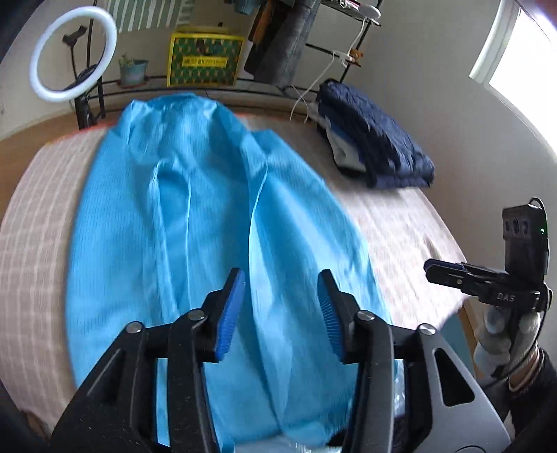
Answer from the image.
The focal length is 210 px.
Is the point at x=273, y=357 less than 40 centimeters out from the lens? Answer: yep
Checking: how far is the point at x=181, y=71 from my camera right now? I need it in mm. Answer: Its depth is about 695 millimeters.
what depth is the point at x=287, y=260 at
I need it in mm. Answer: The point at x=287, y=260 sits about 271 millimeters away.
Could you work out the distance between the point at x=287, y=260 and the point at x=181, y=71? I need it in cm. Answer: 93.2 centimeters or so.
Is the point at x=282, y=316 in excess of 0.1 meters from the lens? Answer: yep
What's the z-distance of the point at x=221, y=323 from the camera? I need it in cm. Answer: I'd estimate 6.9 centimeters.
